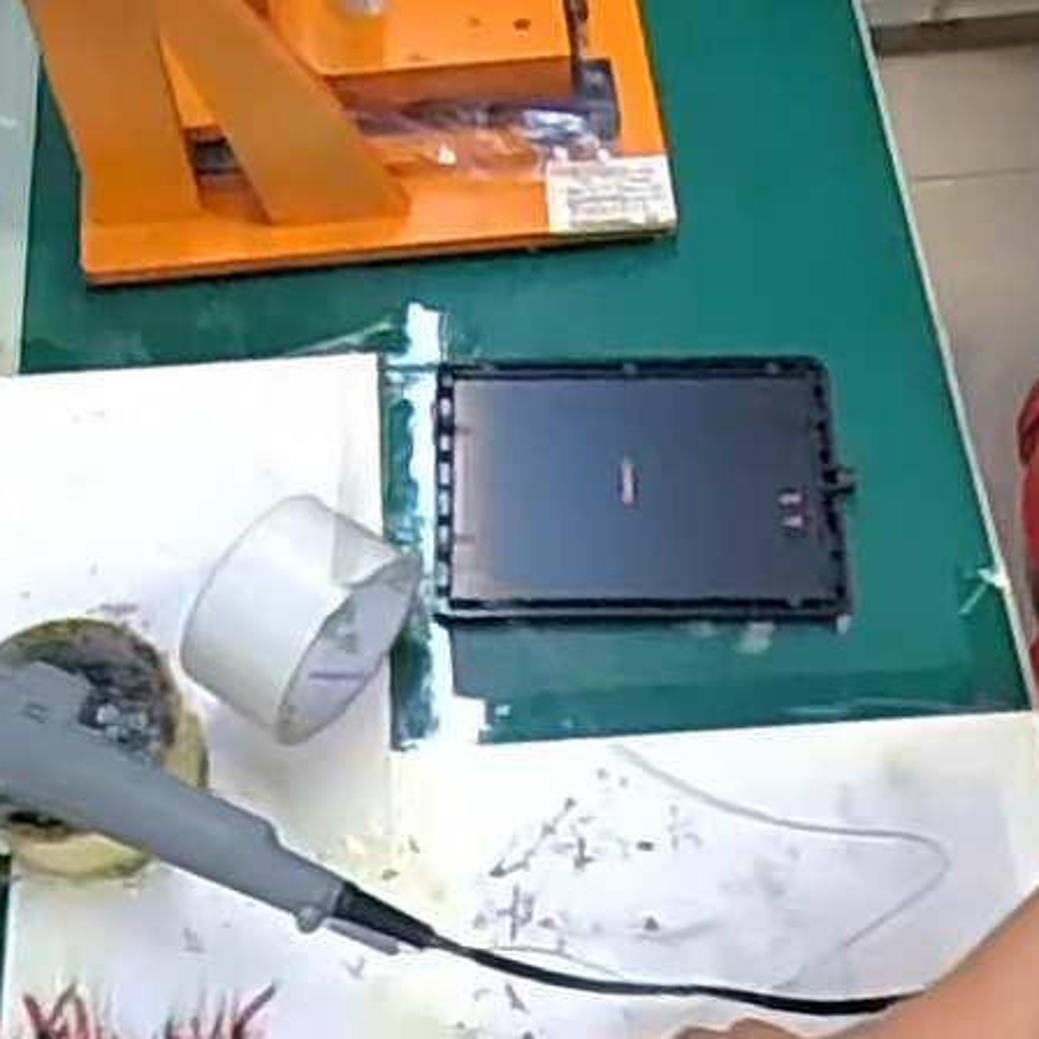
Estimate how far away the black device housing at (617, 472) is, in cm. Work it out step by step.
Endpoints: (436, 488), (853, 488)
True size ~ 17.1 cm
Size in pixels = 853 - 436 = 417 px
Focal length ~ 1600 px
Depth = focal length * true size / size in pixels = 1600 * 17.1 / 417 = 65.6 cm
